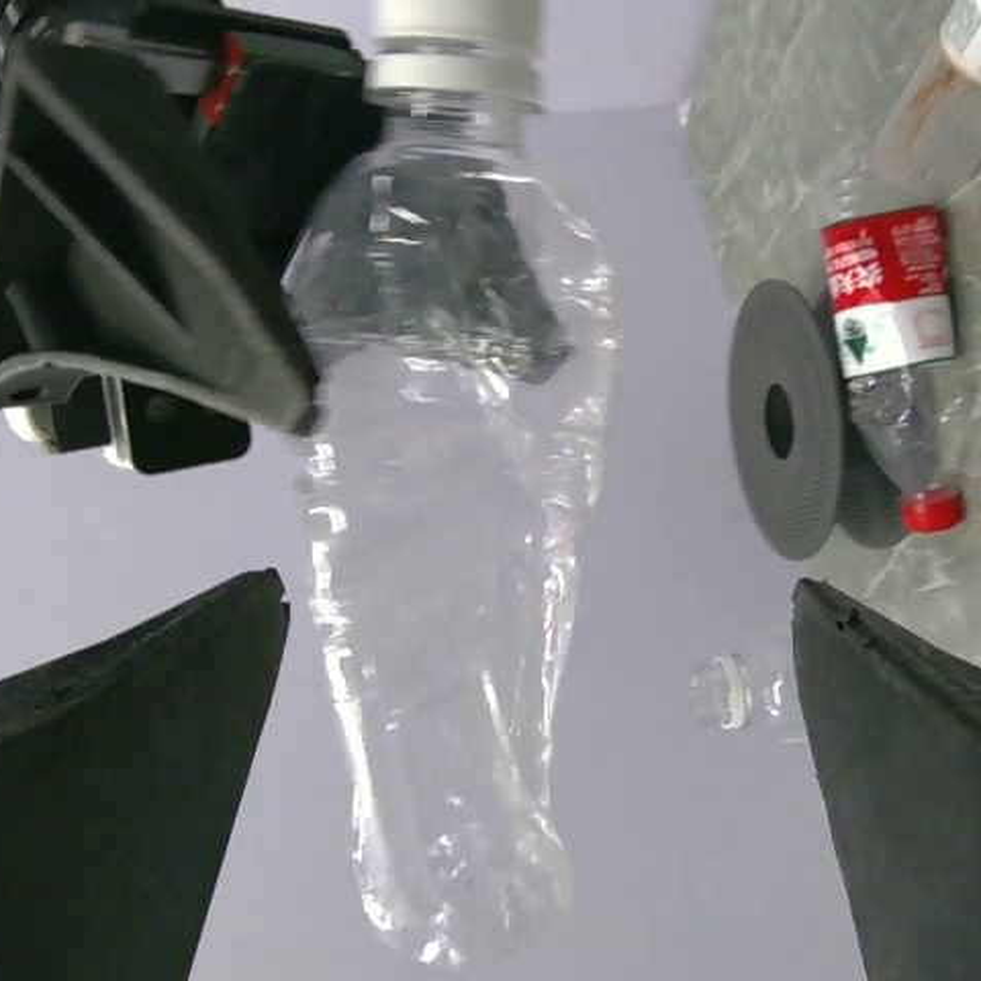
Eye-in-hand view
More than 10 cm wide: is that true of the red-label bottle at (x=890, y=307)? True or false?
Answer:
False.
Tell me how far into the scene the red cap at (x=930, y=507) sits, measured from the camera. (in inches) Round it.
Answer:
~21 in.
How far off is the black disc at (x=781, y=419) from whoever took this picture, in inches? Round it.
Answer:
~26 in.
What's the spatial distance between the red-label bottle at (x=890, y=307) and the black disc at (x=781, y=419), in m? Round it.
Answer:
~0.17 m.
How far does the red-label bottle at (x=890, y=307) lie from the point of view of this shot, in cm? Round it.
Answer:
~50 cm.
